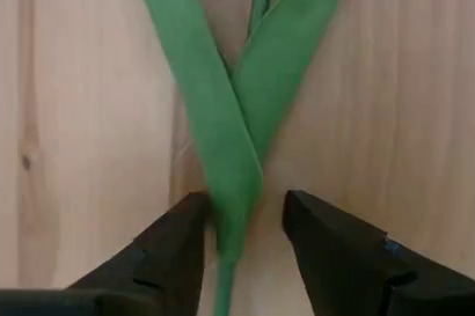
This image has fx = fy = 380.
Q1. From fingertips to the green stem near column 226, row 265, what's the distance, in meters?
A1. 0.016 meters

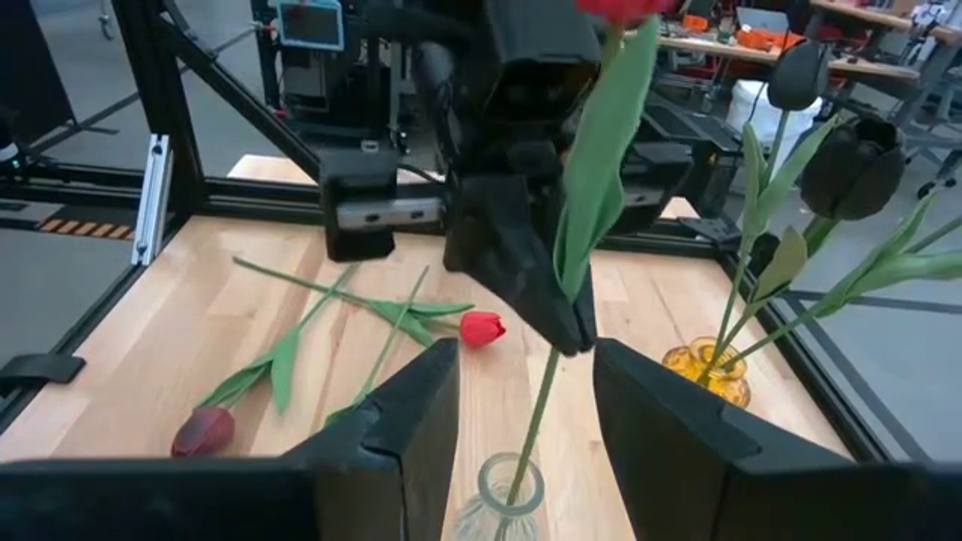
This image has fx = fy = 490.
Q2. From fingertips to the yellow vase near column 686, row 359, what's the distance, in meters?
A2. 0.342 meters

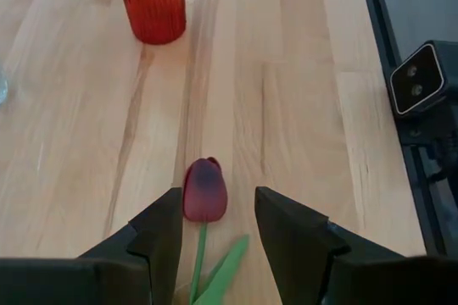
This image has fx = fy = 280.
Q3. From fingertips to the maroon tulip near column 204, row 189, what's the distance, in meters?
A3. 0.078 meters

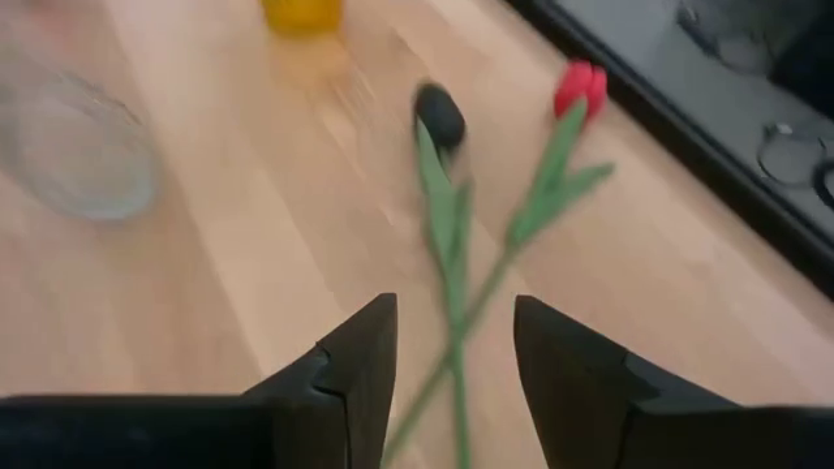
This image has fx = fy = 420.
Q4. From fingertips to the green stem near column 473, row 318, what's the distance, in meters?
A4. 0.112 meters

